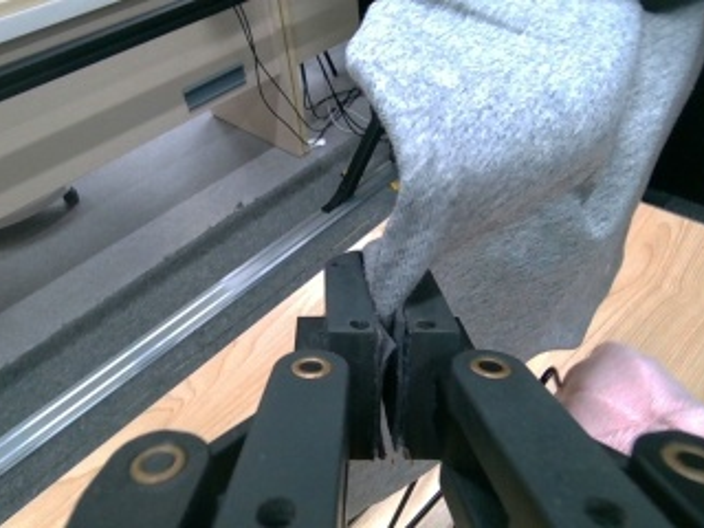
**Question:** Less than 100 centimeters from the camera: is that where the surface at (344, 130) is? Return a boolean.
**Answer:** False

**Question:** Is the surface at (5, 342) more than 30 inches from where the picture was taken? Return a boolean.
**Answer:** True

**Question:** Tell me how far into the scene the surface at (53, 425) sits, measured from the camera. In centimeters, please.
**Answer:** Roughly 104.8 centimeters.

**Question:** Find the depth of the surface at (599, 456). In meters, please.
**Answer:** Roughly 0.055 meters.

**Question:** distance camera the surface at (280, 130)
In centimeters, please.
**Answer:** Roughly 172.0 centimeters.

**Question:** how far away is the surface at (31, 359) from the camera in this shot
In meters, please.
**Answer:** Roughly 1.181 meters.

